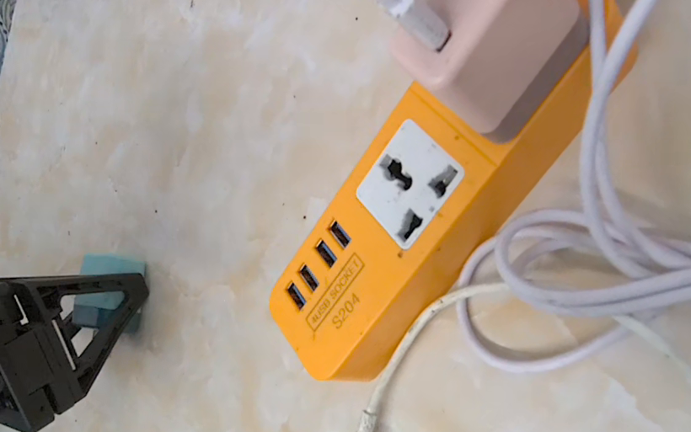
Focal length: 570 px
Q1. How far is the point at (x=332, y=185) from me, looking through this camera, in cm? Reply in plain English.
A1. The depth at the point at (x=332, y=185) is 27.1 cm.

Q2. Compute the depth of the point at (x=195, y=311) in camera coordinates. I need it in cm. Reply in plain English.
A2. The distance from the camera to the point at (x=195, y=311) is 31.8 cm.

Q3. Roughly how far is the point at (x=96, y=125) from the point at (x=195, y=311) in the actual scene, in cm? Reply in plain English.
A3. The segment joining the point at (x=96, y=125) and the point at (x=195, y=311) has a length of 18.7 cm.

Q4. From the camera's point of view, which is nearer: the point at (x=560, y=74) or the point at (x=243, y=68)? Reply in plain English.
A4. Between the point at (x=560, y=74) and the point at (x=243, y=68), the one more in the foreground is the point at (x=560, y=74).

Q5. How far from the camera would you say the point at (x=671, y=70) is, in cm? Reply in plain English.
A5. Seen from the camera, the point at (x=671, y=70) lies at a depth of 19.2 cm.

